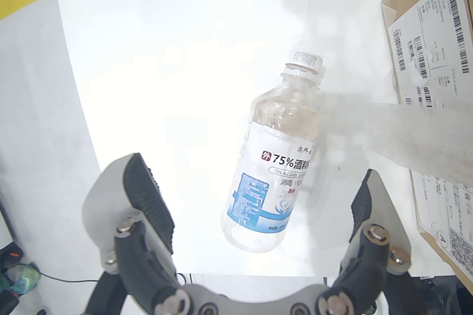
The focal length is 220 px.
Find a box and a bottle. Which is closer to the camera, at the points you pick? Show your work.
Box: at (469, 16), depth: about 9.3 cm
Bottle: at (277, 153), depth: about 17.0 cm
Comparison: 9.3 < 17.0
Answer: box
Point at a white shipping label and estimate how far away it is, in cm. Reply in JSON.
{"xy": [431, 43], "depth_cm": 13.0}
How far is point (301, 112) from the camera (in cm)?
16.4
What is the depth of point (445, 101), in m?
0.131
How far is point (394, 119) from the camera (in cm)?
19.8
